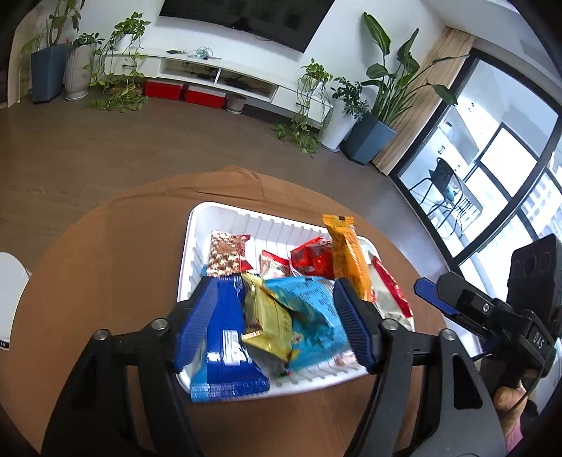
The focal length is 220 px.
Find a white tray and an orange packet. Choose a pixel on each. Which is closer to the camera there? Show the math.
White tray: at (197, 225), depth: about 26.8 cm
Orange packet: at (346, 253), depth: about 24.0 cm
Compare the depths: 24.0 < 26.8
Answer: orange packet
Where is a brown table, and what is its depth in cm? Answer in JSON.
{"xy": [105, 264], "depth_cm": 22.3}
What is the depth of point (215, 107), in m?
1.859
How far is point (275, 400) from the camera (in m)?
0.203
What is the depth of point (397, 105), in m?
1.985
